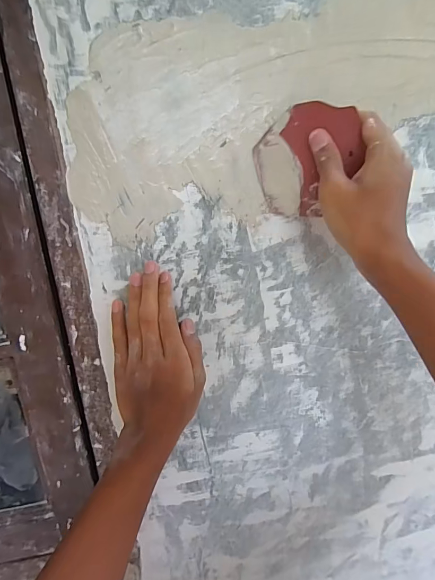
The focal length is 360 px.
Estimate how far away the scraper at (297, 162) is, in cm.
32.7
